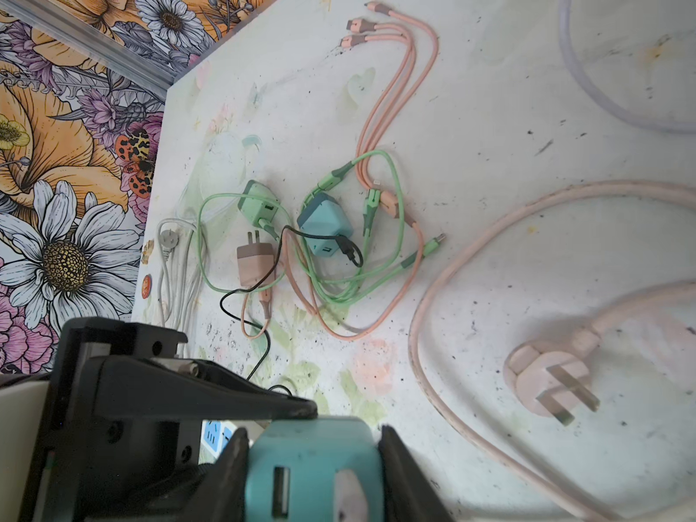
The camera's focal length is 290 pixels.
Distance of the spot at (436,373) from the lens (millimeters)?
224mm.
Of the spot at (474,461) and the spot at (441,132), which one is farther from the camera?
The spot at (441,132).
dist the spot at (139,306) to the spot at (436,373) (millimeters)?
655mm.
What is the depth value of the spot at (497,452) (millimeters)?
183mm.
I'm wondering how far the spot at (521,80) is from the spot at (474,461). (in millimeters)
245mm.
